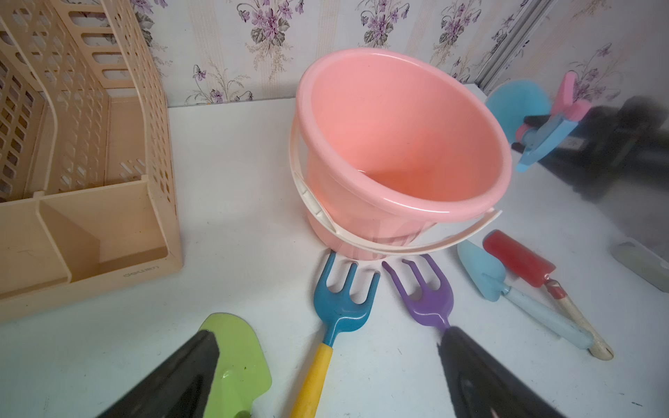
[request] From the camera's perspective, should a hand pushing the shovel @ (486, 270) sideways toward the gripper start on its right or left side?
[reply] Right
[request] Would a gripper starting at the right edge of the image have less or more risk of hitting the shovel than one at the left edge?
[reply] More
